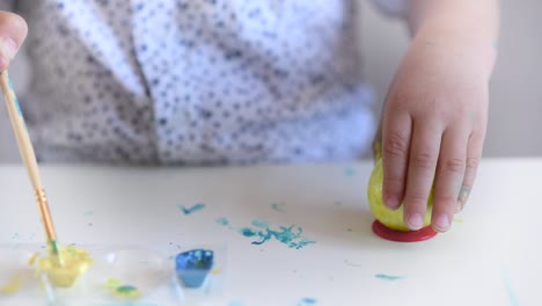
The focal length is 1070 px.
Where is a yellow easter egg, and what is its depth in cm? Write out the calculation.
Position in the image: (380, 206)
Edges: (370, 179), (424, 226)
Apparent size = sqrt((424 - 370)^2 + (226 - 179)^2) = 72 px
True size ≈ 3.7 cm
Distance from the camera = focal length * true size / apparent size = 1070 * 3.7 / 72 = 55.0 cm
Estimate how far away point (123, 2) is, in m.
0.671
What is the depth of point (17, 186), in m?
0.625
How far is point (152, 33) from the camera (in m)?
0.665
